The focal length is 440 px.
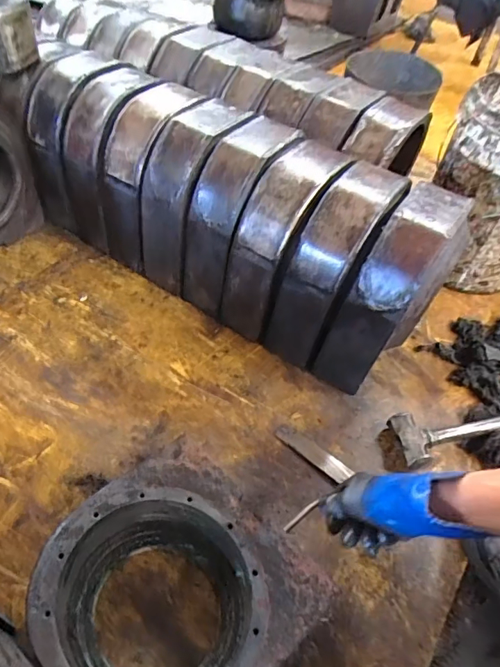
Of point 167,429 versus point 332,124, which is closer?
point 167,429

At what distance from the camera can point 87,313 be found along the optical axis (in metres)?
0.896

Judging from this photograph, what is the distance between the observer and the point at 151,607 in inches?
21.71

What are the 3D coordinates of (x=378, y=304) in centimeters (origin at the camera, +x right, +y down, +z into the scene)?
(19.2, -3.8, 72.8)

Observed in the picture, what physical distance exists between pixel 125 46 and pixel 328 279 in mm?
839

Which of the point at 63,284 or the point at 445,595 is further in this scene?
the point at 63,284

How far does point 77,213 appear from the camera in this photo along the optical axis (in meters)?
1.000

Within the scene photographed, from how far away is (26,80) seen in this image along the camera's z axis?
3.072 ft

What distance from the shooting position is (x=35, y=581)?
1.487 ft

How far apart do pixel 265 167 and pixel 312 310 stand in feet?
0.809

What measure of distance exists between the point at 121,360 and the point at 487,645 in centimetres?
72.3

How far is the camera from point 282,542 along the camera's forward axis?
532mm

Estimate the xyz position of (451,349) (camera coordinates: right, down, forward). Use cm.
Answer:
(41.0, 4.3, 98.6)

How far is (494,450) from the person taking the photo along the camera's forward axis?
2.611 ft

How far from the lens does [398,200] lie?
30.29 inches

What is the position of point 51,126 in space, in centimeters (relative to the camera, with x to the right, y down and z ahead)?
(-39.7, -40.3, 90.2)

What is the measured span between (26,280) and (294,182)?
58.3cm

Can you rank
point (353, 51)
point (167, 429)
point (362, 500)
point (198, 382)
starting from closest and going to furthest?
point (362, 500) < point (167, 429) < point (198, 382) < point (353, 51)

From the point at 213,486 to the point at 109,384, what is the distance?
12.69 inches

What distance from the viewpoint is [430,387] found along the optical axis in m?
0.910

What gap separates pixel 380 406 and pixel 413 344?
0.195m

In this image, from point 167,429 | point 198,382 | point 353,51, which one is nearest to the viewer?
point 167,429
